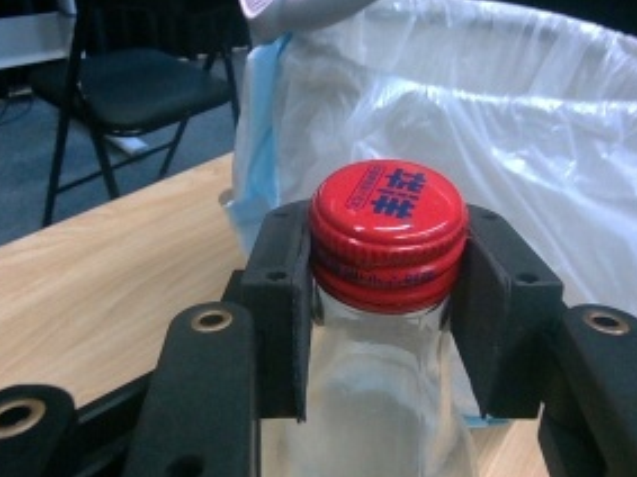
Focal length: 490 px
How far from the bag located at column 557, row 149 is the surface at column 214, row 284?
31 cm
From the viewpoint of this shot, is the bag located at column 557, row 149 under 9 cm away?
no
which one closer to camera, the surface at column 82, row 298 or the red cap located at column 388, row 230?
the red cap located at column 388, row 230
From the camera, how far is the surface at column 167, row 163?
161 cm
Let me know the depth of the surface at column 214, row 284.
43 cm
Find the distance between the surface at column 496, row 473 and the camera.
31 cm
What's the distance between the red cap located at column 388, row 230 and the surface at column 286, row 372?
3 cm
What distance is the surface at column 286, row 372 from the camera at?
8 cm
